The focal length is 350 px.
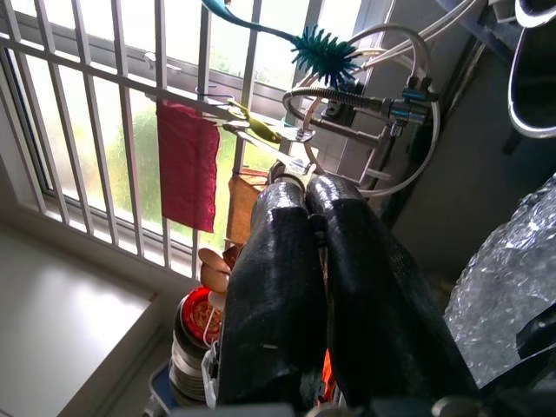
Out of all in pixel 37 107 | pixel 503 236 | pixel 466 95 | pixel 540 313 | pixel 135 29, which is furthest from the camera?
pixel 37 107

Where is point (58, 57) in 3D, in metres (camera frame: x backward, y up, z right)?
(-0.806, 0.344, -0.507)

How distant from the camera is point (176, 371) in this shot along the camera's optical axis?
92.7 centimetres

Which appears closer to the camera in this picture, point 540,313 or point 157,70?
point 540,313

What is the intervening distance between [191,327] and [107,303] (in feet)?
1.243

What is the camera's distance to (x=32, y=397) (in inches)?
34.52

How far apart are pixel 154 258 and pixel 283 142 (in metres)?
0.617

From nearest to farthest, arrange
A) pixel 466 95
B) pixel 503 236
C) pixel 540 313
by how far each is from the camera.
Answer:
pixel 540 313 → pixel 503 236 → pixel 466 95

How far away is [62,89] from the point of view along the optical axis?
0.861 meters

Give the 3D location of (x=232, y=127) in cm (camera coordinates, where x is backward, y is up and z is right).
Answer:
(-69.0, 15.4, -8.6)

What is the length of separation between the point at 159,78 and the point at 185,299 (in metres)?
0.548

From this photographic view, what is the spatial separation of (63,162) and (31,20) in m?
0.376

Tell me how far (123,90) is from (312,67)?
537 millimetres

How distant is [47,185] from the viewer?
1103 millimetres

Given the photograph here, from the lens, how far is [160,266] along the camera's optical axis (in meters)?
1.054

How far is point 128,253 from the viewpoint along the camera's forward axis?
1078mm

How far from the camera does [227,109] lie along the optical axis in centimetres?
69.4

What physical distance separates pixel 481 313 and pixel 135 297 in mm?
1134

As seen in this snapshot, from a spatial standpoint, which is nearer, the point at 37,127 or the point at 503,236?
the point at 503,236

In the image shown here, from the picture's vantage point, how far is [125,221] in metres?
1.075

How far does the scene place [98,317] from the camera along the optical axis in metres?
1.050

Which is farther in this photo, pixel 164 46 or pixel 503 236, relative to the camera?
pixel 164 46

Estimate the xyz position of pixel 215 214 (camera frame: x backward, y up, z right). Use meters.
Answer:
(-0.930, -0.025, -0.160)
